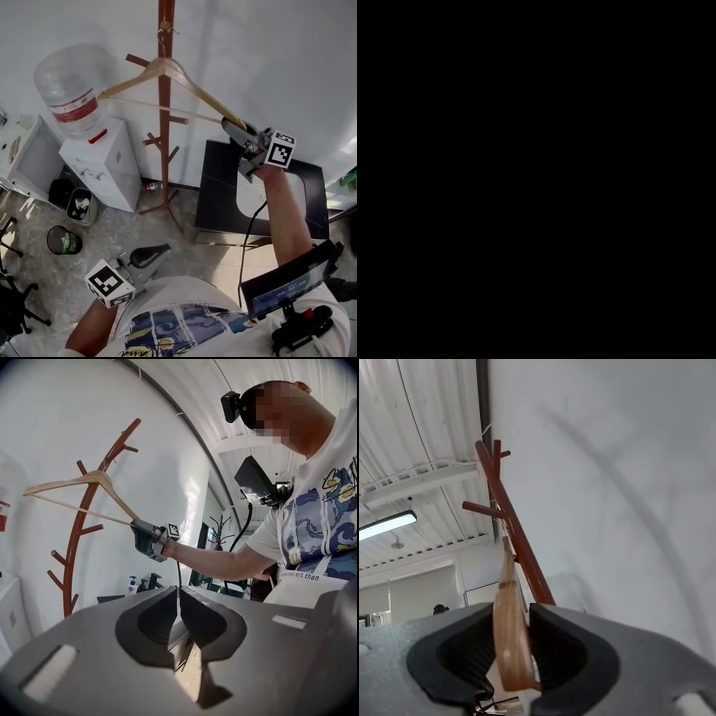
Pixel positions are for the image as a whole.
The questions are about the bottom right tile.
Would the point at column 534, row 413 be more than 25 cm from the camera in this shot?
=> yes
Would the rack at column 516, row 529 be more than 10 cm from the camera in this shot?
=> yes
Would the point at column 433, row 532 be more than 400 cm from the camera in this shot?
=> no
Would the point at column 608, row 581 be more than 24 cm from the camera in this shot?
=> yes
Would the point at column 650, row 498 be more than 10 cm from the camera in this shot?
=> yes
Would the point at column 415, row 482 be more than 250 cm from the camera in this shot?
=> no
